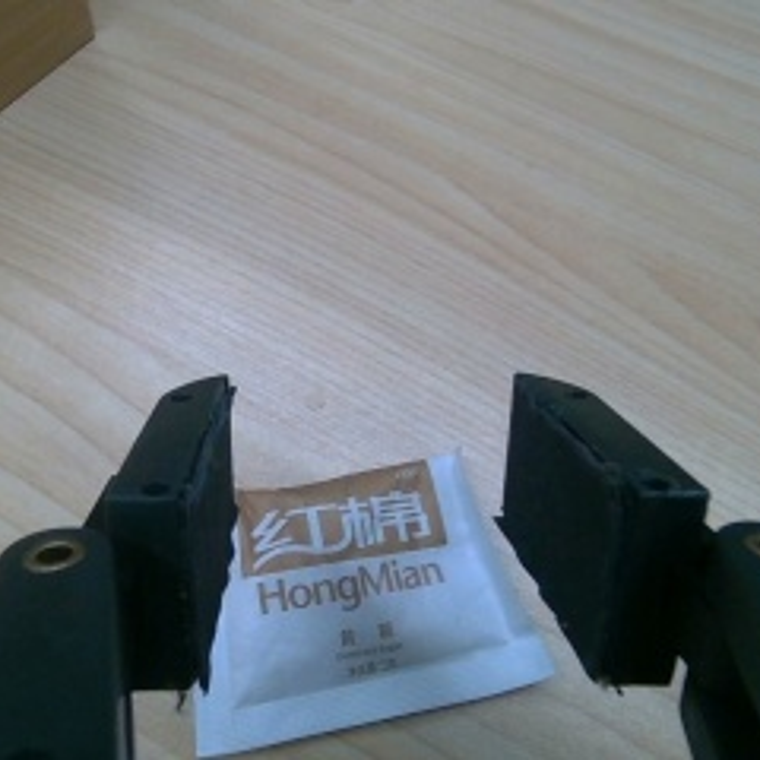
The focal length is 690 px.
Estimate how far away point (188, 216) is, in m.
0.19
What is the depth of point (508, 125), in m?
0.21
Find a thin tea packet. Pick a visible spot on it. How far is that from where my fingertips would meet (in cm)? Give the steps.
Where the fingertips would meet: pixel (366, 419), depth ≈ 11.2 cm
Thin tea packet: pixel (375, 625), depth ≈ 13.3 cm
Forward = object depth - fingertip depth = 13.3 - 11.2 = 2.1 cm
Right of the fingertips ≈ 0.3 cm
Down from the fingertips ≈ 4.1 cm
Distance = sqrt(forward^2 + right^2 + down^2) = sqrt(2.1^2 + 0.3^2 + 4.1^2) = 4.6 cm
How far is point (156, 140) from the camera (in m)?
0.20
